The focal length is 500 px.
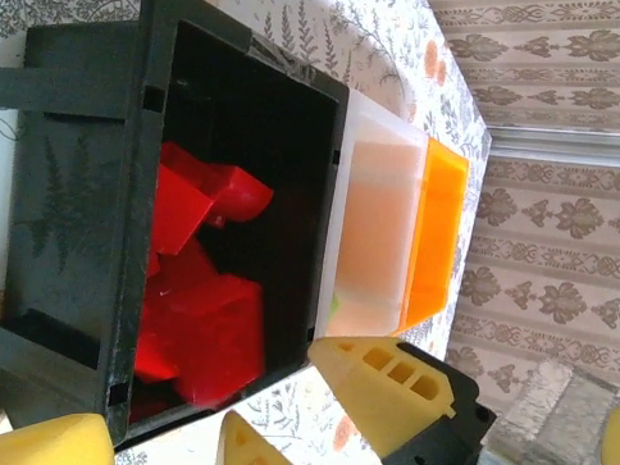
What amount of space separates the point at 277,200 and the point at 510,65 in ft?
1.666

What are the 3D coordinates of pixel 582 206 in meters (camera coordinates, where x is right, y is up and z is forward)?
(0.445, 0.042, 0.784)

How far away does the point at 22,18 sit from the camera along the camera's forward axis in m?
0.192

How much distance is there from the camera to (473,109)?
0.708 metres

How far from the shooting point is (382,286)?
342 millimetres

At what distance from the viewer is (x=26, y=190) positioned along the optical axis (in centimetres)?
19.1

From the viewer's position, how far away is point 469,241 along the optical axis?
0.811 m

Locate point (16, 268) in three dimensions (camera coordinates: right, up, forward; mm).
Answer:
(-110, -14, 194)

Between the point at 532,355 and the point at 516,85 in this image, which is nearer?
the point at 516,85

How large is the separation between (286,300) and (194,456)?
14.1 cm

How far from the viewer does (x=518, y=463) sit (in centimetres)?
10.4

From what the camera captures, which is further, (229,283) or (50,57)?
(229,283)

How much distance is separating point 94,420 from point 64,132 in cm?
11.7

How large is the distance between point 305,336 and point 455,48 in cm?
50.1

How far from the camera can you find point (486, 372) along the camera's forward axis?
812 millimetres

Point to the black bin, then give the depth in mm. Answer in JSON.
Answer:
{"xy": [68, 223], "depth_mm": 174}

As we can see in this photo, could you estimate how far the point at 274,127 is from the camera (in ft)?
0.795

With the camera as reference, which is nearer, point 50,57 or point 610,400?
point 610,400

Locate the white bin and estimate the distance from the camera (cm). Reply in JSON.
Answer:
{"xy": [381, 223], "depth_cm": 34.2}
